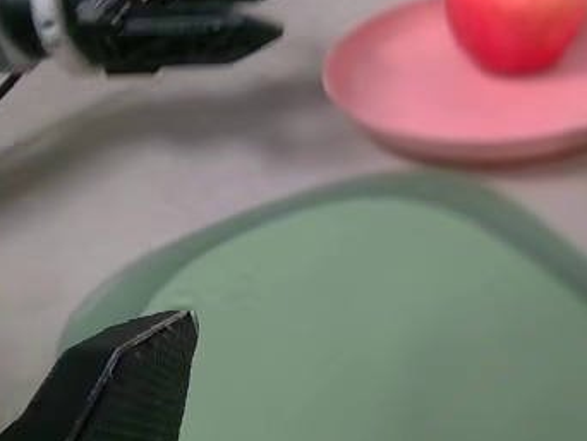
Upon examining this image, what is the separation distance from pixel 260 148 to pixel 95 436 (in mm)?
301

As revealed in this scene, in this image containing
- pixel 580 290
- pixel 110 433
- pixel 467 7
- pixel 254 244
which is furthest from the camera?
pixel 467 7

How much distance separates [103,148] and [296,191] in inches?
5.50

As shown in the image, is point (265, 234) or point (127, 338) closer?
point (127, 338)

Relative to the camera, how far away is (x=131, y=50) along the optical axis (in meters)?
0.343

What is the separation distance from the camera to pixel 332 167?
0.330m

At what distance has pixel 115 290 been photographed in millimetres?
292

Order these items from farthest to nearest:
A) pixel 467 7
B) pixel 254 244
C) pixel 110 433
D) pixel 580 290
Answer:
pixel 467 7 > pixel 254 244 > pixel 580 290 > pixel 110 433

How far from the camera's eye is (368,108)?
36.1 centimetres

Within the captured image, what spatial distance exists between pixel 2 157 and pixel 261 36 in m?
0.190

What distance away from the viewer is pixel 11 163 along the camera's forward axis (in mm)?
418

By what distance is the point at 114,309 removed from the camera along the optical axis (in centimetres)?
28.3

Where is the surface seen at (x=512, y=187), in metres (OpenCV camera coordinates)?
(0.094, -0.014, 0.285)

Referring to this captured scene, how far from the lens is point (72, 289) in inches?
12.05

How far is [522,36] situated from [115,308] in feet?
0.781

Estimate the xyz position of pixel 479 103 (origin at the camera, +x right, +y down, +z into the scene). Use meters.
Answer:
(0.094, -0.059, 0.340)

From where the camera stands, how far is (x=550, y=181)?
0.283 meters

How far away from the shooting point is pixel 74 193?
1.225 feet

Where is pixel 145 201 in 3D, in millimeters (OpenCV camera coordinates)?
(-73, -9, 348)

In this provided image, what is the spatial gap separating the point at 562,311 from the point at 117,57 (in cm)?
24.2

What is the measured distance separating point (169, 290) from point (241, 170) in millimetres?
90

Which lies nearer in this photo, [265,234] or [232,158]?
[265,234]
